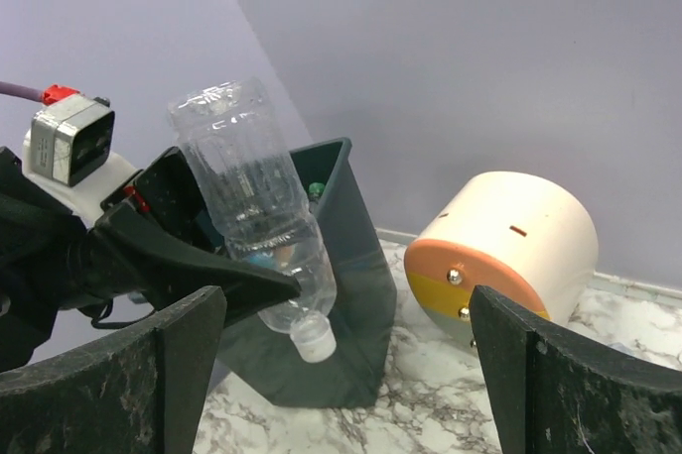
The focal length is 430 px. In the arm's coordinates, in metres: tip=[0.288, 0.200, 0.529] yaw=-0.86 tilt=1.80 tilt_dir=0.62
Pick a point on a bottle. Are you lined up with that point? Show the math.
Bottle: at (230, 143)
Spot straight below the gripper: below the picture
Error right in the picture ≈ -0.068 m
Error up in the picture ≈ 0.137 m
Picture right, in the arm's axes = (cos(yaw), sin(yaw)) = (cos(-0.86), sin(-0.86)) = (0.652, -0.758)
Picture up, in the arm's axes = (-sin(yaw), cos(yaw)) = (0.758, 0.652)
Move = error right · picture right + error up · picture up = -0.068 · (0.652, -0.758) + 0.137 · (0.758, 0.652) = (0.060, 0.141) m
New position = tip + move = (0.288, 0.200) + (0.060, 0.141) = (0.348, 0.341) m
Distance to move = √(0.060² + 0.141²) = 0.153 m
Lined up (within 0.02 m)? 0.153 ≥ 0.02, so no
